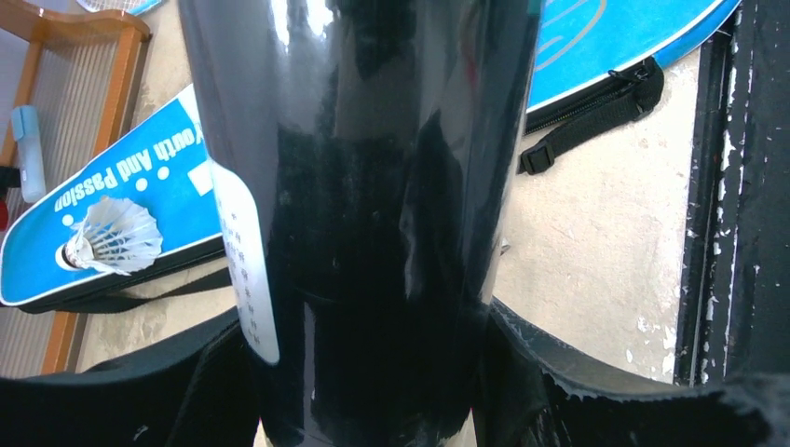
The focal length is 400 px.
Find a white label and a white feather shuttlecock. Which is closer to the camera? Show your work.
White label: at (237, 209), depth ≈ 7.0 cm
White feather shuttlecock: at (114, 246), depth ≈ 33.5 cm
Depths: 7.0 < 33.5
Closer: white label
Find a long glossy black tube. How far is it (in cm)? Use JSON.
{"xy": [360, 93], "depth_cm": 5.6}
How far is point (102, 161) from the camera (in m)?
0.378
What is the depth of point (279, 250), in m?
0.069
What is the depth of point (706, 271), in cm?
23.5
